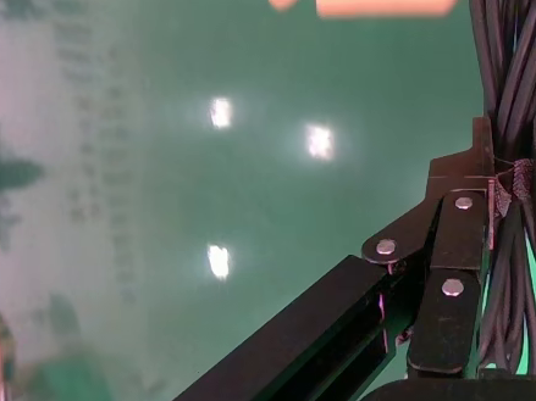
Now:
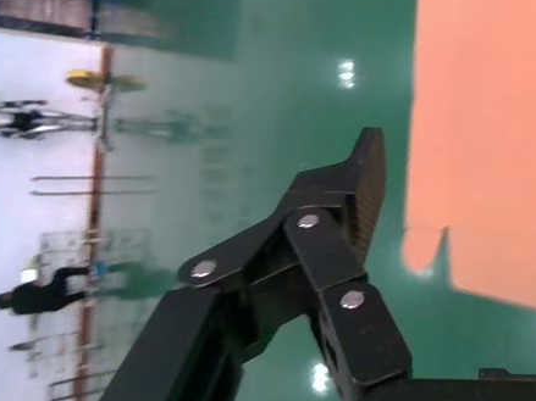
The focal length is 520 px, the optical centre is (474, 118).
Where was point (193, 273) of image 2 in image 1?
on the gripper
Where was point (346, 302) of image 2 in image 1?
on the gripper
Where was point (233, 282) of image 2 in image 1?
on the gripper
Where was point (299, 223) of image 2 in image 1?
on the gripper
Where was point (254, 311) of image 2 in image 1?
on the gripper
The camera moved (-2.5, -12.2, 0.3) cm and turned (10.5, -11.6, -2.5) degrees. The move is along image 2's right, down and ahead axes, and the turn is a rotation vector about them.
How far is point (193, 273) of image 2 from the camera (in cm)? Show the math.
In image 1: it moves with the camera, so can't triangulate
Estimated depth ≈ 9.9 cm
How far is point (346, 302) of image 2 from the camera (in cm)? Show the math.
In image 1: it moves with the camera, so can't triangulate
Estimated depth ≈ 9.0 cm
